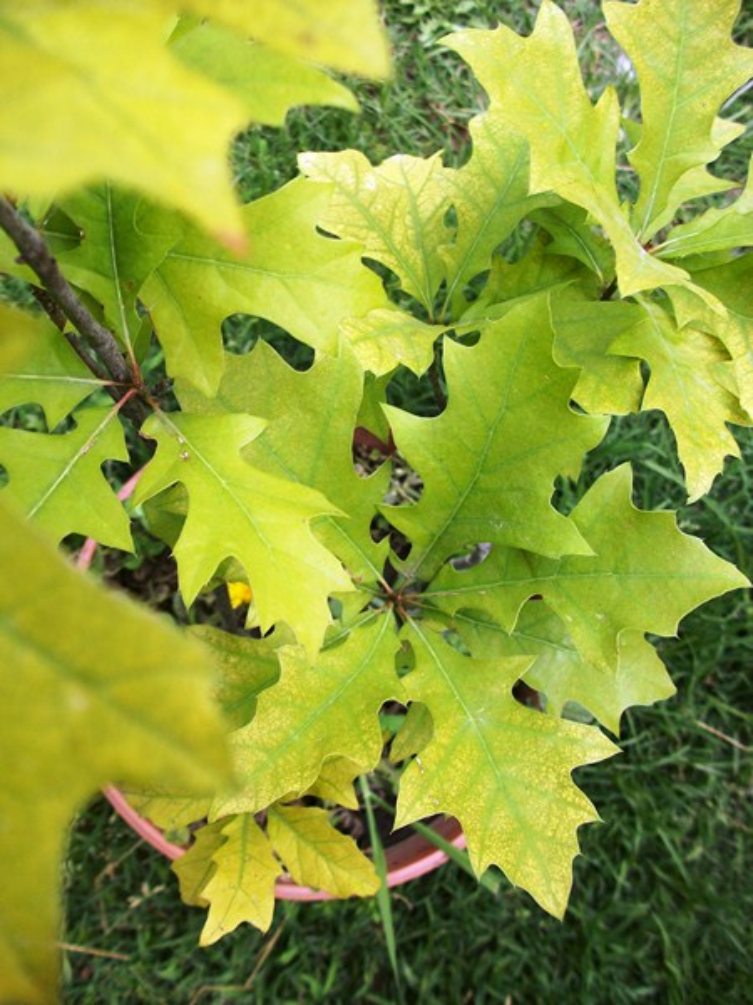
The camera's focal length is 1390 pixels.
1. real length of the pink plant pot in cm? Roughly is fine.
26 centimetres
2. When you look at this picture and think about how far things are from the camera, which would you say is nearer, the pink plant pot or the yellow-green lobed leaf at pixel (499, 767)?
the yellow-green lobed leaf
3. Quick one: is the yellow-green lobed leaf at pixel (499, 767) under 20 centimetres wide?
yes
